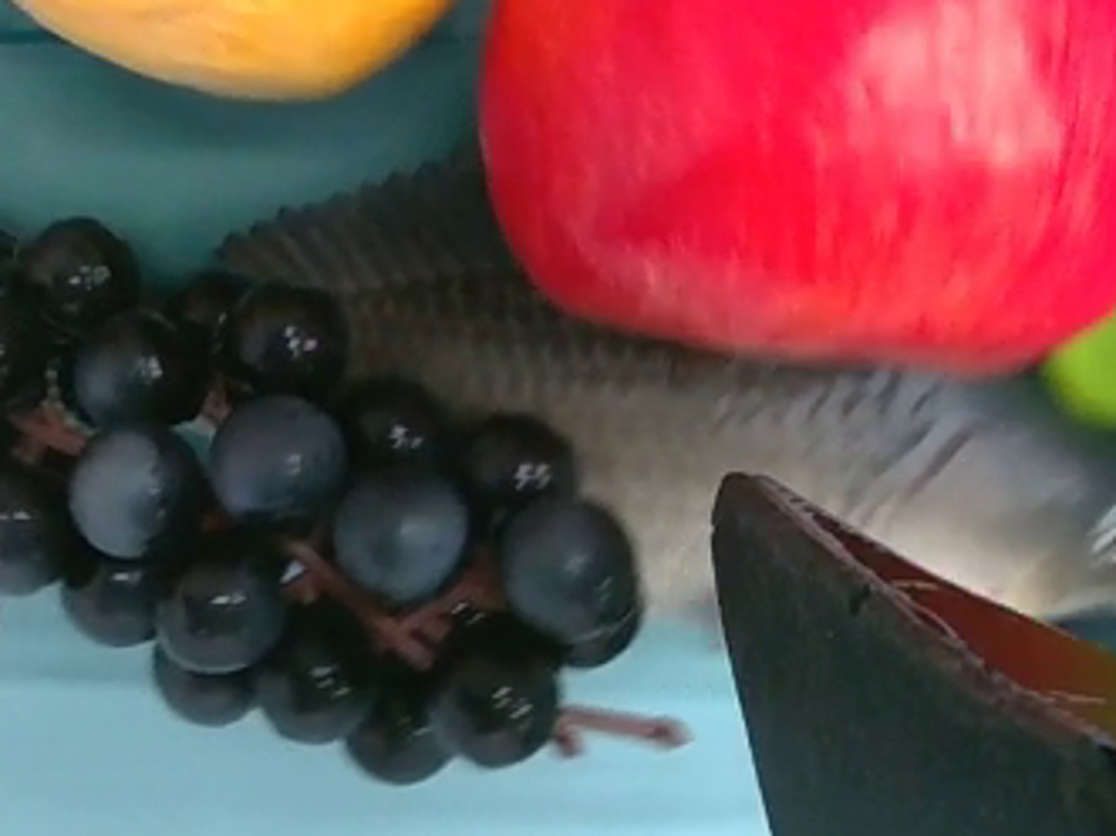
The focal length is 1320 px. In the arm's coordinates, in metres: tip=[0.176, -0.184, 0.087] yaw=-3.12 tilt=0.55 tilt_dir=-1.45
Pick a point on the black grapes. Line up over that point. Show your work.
Black grapes: pixel (207, 463)
Where the gripper would land: (369, 372)
Gap right in the image ≈ -0.021 m
Gap up in the image ≈ -0.010 m
Image right, in the arm's axes = (cos(yaw), sin(yaw)) = (cos(-3.12), sin(-3.12)) = (-1.000, -0.022)
Image up, in the arm's axes = (-sin(yaw), cos(yaw)) = (0.022, -1.000)
Move = gap right * image right + gap up * image up = -0.021 * (-1.000, -0.022) + (-0.010) * (0.022, -1.000) = (0.021, 0.010) m
New position = tip + move = (0.176, -0.184) + (0.021, 0.010) = (0.197, -0.174) m
Distance to move = sqrt(0.021^2 + 0.010^2) = 0.023 m
Lined up before the move (within 0.02 m)? 0.023 >= 0.02, so no
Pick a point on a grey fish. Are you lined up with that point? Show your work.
Grey fish: pixel (831, 426)
Where the gripper would land: (369, 372)
Gap right in the image ≈ 0.065 m
Gap up in the image ≈ -0.008 m
Image right, in the arm's axes = (cos(yaw), sin(yaw)) = (cos(-3.12), sin(-3.12)) = (-1.000, -0.022)
Image up, in the arm's axes = (-sin(yaw), cos(yaw)) = (0.022, -1.000)
Move = gap right * image right + gap up * image up = 0.065 * (-1.000, -0.022) + (-0.008) * (0.022, -1.000) = (-0.065, 0.007) m
New position = tip + move = (0.176, -0.184) + (-0.065, 0.007) = (0.111, -0.177) m
Distance to move = sqrt((-0.065)^2 + 0.007^2) = 0.065 m
Lined up (within 0.02 m)? 0.065 >= 0.02, so no
